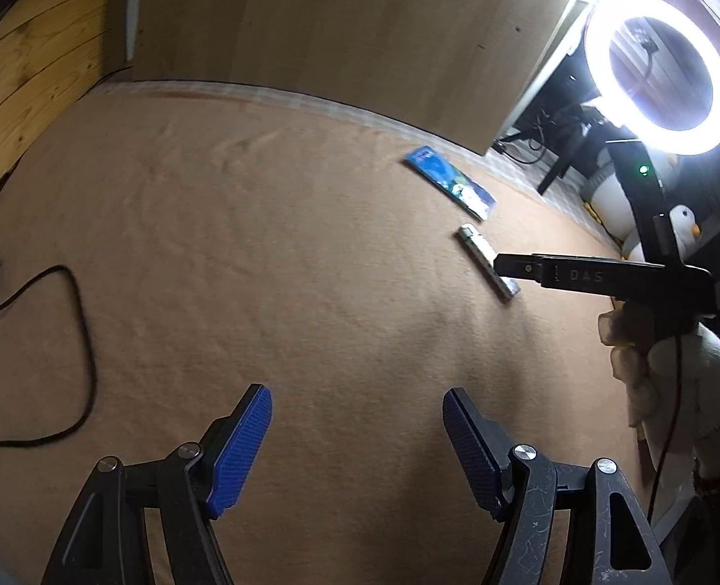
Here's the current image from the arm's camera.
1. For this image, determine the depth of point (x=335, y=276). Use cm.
21.5 centimeters
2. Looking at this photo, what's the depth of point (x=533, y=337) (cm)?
25.1 centimeters
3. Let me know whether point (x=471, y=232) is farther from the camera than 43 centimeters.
no
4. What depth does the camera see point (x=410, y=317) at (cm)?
21.8 centimeters
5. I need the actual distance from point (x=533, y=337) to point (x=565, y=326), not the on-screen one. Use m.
0.068 meters
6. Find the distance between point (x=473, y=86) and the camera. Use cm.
32.1 centimeters
